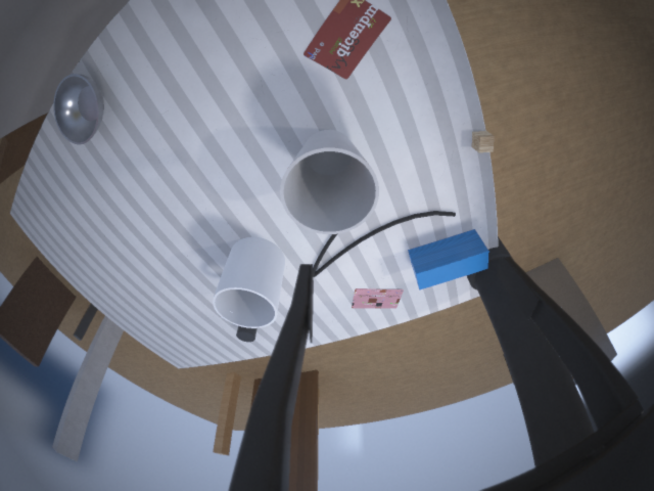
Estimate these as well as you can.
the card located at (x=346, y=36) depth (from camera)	21.7 cm
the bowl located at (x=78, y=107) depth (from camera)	22.8 cm
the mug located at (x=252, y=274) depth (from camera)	32.7 cm
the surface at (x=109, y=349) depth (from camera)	150.4 cm
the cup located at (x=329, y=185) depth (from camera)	30.2 cm
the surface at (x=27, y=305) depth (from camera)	127.2 cm
